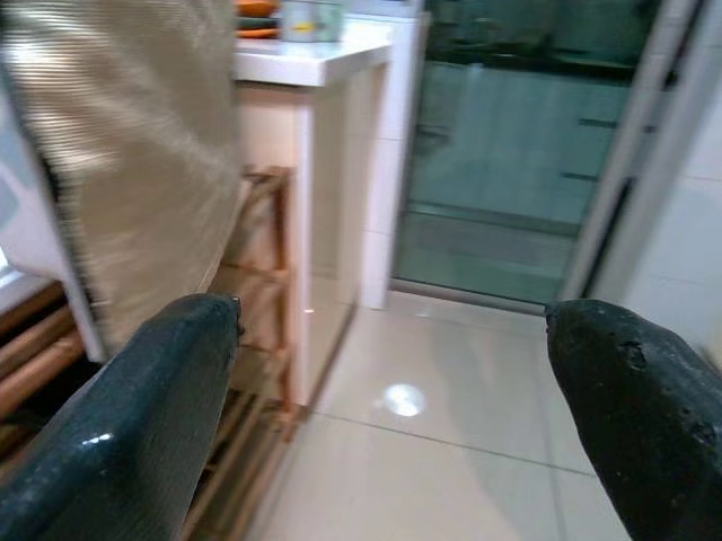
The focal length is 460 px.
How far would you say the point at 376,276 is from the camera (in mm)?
1378

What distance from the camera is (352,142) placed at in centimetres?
101.4

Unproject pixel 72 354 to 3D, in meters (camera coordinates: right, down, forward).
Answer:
(-0.241, 0.076, 0.388)

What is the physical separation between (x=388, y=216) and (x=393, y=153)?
0.179 m

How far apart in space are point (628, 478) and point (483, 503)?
951 mm

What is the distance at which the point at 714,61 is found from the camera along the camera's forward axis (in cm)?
95.7

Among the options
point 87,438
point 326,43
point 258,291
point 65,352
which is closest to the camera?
point 87,438

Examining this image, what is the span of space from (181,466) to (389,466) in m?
0.975

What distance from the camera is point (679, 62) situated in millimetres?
1065

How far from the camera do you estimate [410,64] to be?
1.098 m

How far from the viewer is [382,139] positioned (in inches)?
46.61

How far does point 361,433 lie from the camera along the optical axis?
102.9 cm

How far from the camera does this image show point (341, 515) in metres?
0.873

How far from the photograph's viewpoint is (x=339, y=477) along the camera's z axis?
93.7 centimetres

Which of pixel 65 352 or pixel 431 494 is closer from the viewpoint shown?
pixel 65 352

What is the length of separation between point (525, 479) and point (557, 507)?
74mm

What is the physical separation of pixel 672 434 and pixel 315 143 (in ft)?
2.552

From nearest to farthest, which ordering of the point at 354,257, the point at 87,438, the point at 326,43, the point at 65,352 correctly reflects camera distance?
the point at 87,438, the point at 65,352, the point at 326,43, the point at 354,257

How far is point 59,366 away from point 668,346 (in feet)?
1.423

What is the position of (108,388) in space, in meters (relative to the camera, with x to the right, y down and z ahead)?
(-0.034, 0.017, 0.062)

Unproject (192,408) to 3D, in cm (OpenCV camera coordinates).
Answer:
(-2.7, 2.3, 7.4)

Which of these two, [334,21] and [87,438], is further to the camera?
[334,21]

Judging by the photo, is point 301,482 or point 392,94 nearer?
point 301,482
